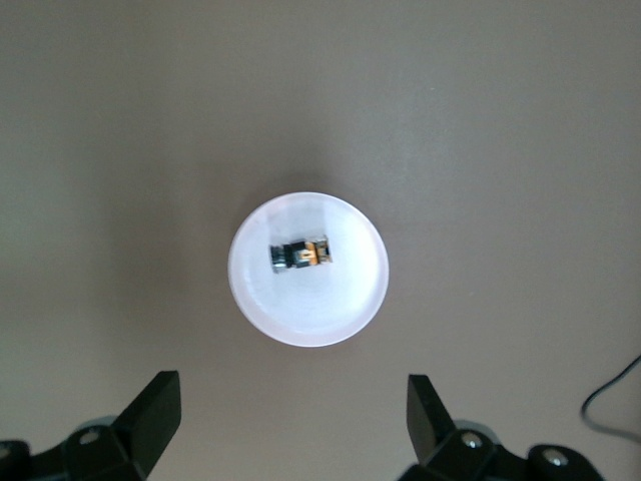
I'd like to know the distance between the point at <65, 458> and the switch located at <299, 254>. Measure in centimetres. Answer: Estimated: 33.3 centimeters.
How far is the point at <472, 63> to the point at <43, 66>? Measure in centimetres. Answer: The distance is about 49.0 centimeters.
Is the point at <286, 379> set back farther from the camera than the switch located at <299, 254>? Answer: yes
Ranking the point at <472, 63> and the point at <65, 458> by distance from the camera, which comes out farther? Answer: I'd go with the point at <472, 63>.
